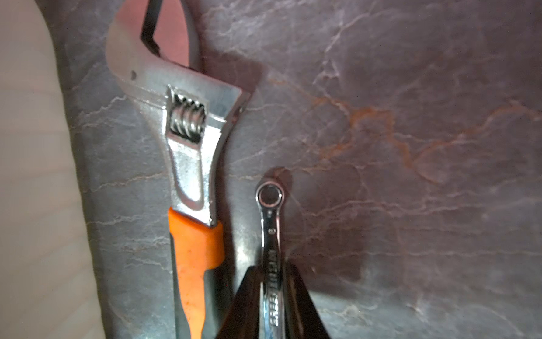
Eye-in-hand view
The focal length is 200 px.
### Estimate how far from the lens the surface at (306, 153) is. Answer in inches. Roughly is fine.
3 inches

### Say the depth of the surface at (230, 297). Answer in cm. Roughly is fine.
10 centimeters

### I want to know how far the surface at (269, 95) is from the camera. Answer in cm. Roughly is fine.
8 centimeters

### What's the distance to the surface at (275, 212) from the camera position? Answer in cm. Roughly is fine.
9 centimeters

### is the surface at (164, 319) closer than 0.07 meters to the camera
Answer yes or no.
no

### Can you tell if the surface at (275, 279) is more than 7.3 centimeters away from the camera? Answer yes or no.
yes

